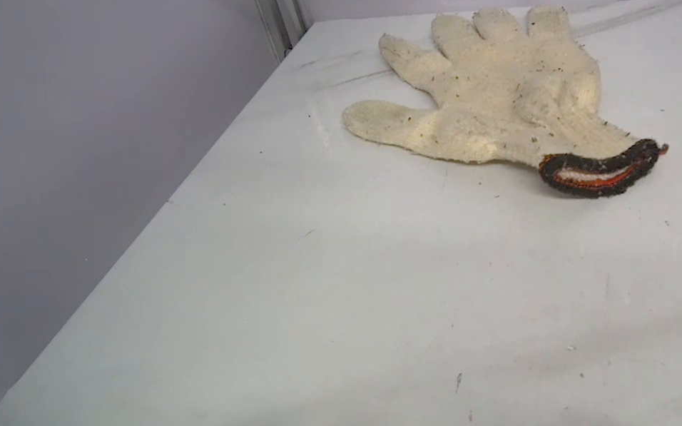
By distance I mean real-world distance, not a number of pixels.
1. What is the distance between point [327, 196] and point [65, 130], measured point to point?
155mm.
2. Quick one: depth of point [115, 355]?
236mm.
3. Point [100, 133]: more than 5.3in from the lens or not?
Yes.
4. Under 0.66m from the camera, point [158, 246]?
Yes.
